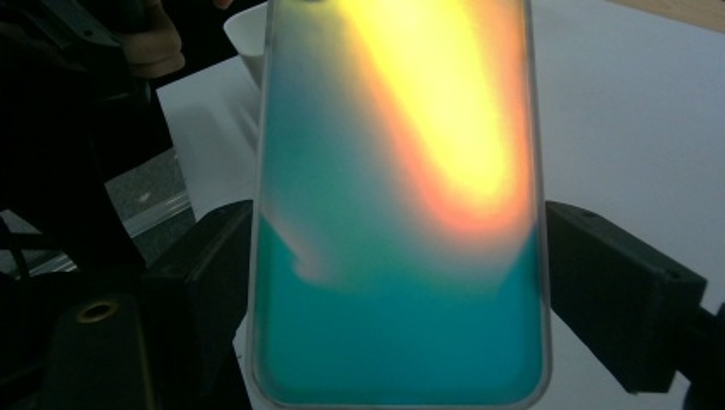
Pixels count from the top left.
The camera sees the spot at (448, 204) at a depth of 8.2cm.
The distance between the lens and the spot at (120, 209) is 159.4cm.
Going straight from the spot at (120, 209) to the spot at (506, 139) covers 185.3cm.
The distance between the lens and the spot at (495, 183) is 8.3cm.
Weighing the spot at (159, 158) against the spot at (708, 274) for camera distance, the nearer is the spot at (708, 274).
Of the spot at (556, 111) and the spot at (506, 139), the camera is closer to the spot at (506, 139).
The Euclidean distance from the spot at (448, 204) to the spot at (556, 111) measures 29.9cm.
